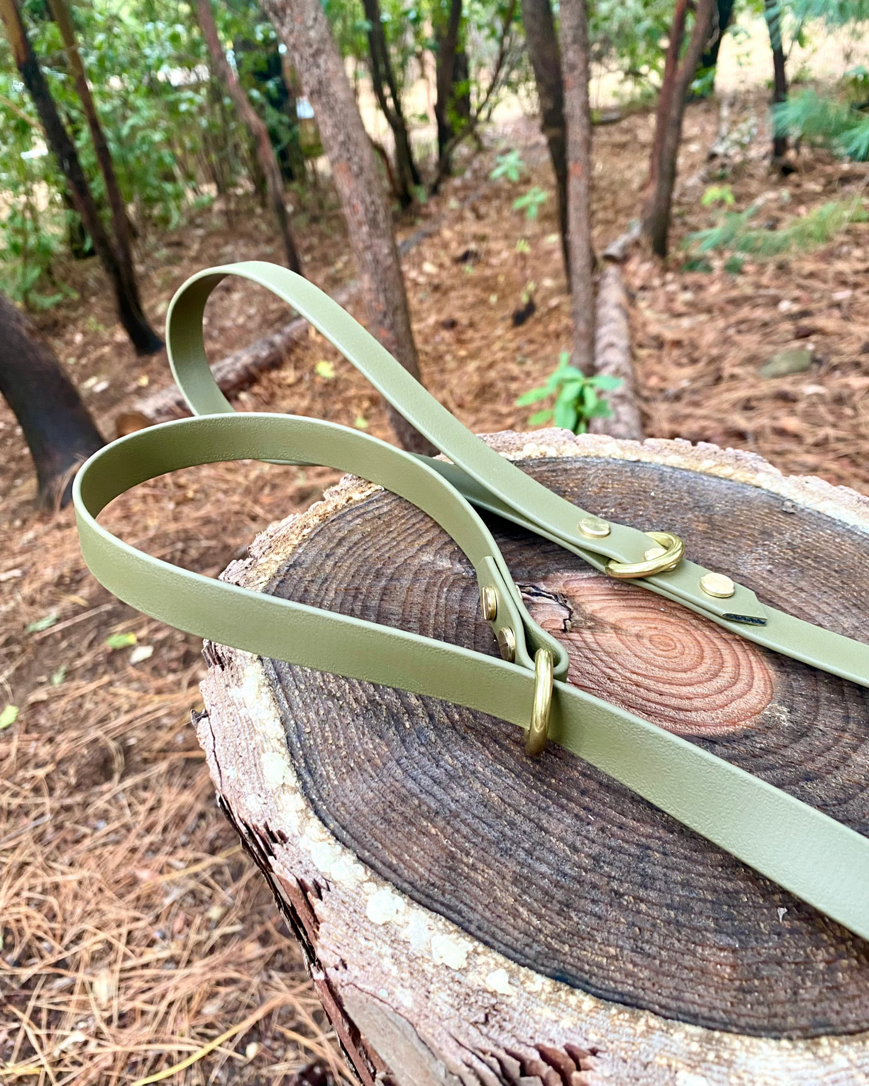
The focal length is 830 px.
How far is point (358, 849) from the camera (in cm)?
62.1
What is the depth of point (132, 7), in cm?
267.5
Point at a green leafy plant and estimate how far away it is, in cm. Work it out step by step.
Position in the image: (571, 397)
Edge pixels: (517, 406), (620, 386)
Span in the image = √((620 - 517)² + (406 - 386)²) = 105 px
Real span ≈ 17.6 cm
Depth = focal length × real span / span in the image = 830 × 17.6 / 105 = 139.1 cm
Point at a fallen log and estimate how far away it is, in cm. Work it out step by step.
Position in the image: (255, 352)
Edge pixels: (118, 433), (480, 195)
Span in the image = √((480 - 118)² + (433 - 195)²) = 433 px
Real span ≈ 106.5 cm
Depth = focal length × real span / span in the image = 830 × 106.5 / 433 = 204.1 cm
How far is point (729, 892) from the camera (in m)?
0.603
